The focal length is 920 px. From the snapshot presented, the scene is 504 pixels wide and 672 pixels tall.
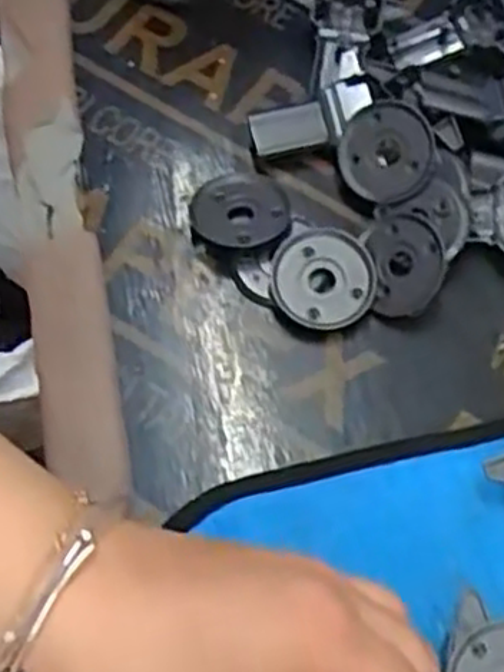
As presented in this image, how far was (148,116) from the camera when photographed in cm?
41.8

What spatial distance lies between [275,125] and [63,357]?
0.135m

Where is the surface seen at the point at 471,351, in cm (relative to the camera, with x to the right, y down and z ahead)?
(9.1, 0.7, 37.3)

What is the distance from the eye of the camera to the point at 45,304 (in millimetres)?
371

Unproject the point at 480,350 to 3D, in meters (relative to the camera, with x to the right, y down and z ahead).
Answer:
(0.094, 0.006, 0.373)

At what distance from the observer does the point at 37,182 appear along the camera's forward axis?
15.87 inches

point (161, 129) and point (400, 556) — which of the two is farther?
point (161, 129)

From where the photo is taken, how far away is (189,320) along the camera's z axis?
0.379m

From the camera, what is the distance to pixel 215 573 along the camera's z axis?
271 millimetres

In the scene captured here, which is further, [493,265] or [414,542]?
[493,265]

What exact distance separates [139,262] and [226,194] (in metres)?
0.048

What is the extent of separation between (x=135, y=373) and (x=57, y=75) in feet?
0.515

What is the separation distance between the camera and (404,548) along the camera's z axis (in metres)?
0.349

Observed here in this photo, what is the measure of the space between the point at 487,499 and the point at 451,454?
2.1 centimetres

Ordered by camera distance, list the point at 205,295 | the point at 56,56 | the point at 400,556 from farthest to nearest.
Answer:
1. the point at 56,56
2. the point at 205,295
3. the point at 400,556

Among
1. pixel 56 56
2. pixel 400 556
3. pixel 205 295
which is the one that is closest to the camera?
pixel 400 556

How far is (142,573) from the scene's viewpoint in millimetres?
266

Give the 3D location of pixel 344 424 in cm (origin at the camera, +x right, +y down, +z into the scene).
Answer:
(3.7, 3.5, 36.3)

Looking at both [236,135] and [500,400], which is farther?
[236,135]

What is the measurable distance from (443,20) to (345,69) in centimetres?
6.3

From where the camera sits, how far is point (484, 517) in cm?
34.7

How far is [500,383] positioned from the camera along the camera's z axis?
1.209 feet

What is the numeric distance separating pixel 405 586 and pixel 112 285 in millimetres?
168
